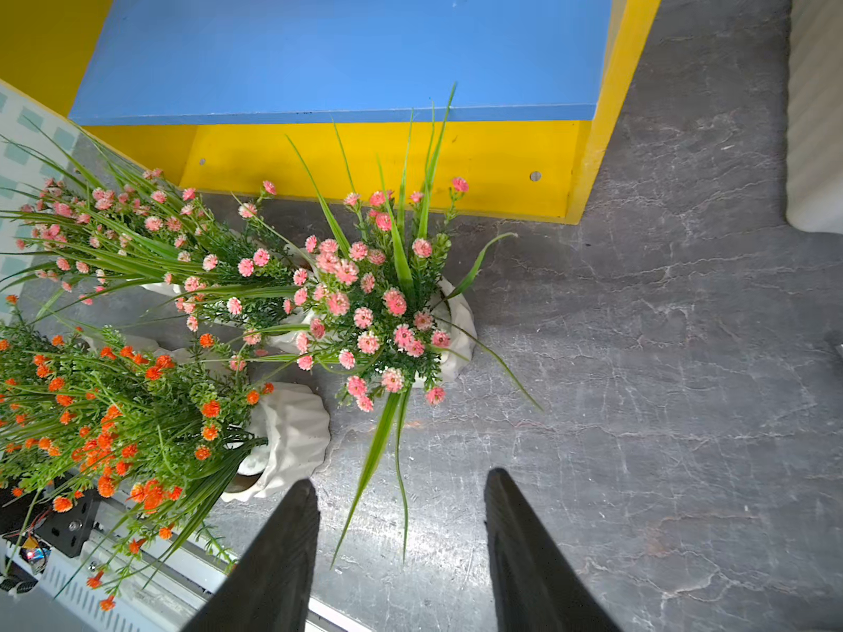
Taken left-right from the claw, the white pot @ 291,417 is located 3.5 inches to the left.
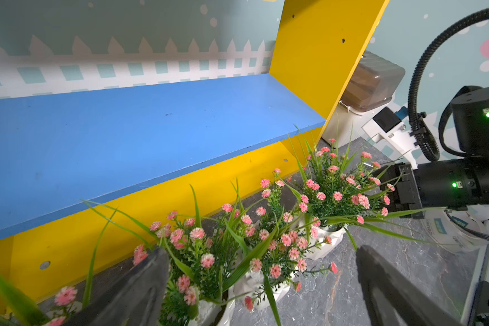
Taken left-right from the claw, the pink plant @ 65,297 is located 5.4 inches to the left.
